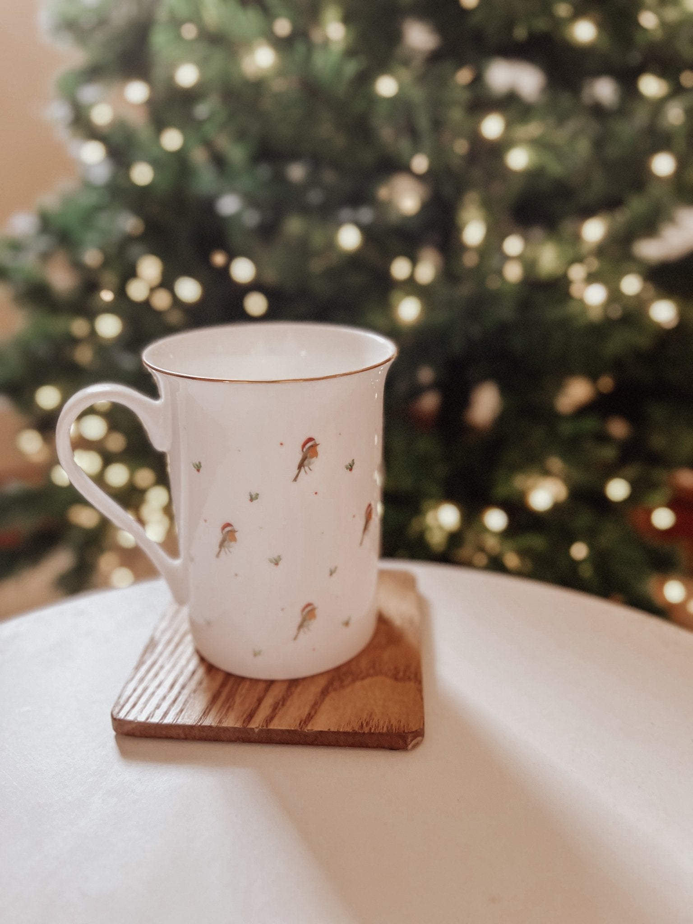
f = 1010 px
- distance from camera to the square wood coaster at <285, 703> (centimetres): 32.9
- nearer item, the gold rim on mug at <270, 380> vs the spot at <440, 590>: gold rim on mug at <270, 380>
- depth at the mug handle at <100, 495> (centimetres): 33.4
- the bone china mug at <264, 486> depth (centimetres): 31.6
